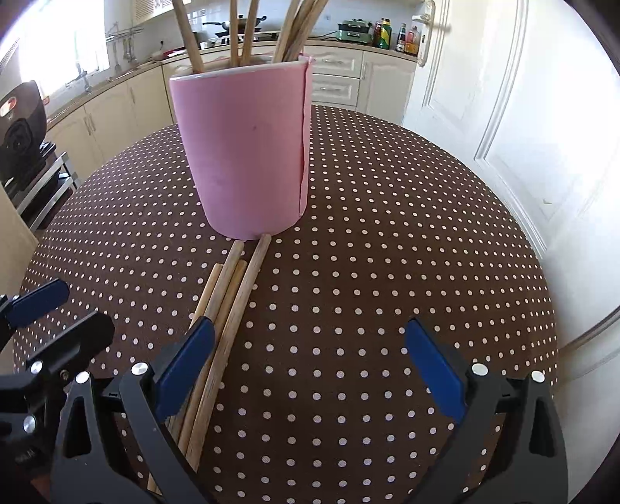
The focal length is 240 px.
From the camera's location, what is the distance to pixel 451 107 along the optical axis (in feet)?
1.387

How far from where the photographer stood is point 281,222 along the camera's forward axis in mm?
154

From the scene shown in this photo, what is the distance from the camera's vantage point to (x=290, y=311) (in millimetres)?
126

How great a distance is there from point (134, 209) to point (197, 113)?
0.449 feet

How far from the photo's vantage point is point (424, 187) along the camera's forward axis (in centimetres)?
20.3

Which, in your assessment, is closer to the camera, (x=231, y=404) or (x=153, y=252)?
(x=231, y=404)

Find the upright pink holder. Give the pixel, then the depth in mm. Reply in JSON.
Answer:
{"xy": [244, 154], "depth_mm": 107}

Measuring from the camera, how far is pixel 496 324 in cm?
12.1

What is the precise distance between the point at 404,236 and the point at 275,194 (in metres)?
0.095

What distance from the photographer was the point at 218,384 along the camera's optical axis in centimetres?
9.8

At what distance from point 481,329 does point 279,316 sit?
0.127 meters

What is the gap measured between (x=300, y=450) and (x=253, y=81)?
0.534 ft

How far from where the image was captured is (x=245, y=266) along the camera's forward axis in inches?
5.46

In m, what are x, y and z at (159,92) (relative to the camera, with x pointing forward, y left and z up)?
(1.345, 1.239, 1.314)

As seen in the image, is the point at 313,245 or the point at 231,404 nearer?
the point at 231,404

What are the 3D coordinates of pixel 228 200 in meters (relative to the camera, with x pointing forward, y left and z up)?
(0.130, 0.047, 0.030)

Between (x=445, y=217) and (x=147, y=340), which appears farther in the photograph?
(x=445, y=217)

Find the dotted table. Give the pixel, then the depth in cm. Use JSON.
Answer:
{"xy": [388, 232], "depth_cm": 16.5}

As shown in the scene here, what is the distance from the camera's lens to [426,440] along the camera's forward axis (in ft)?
0.268
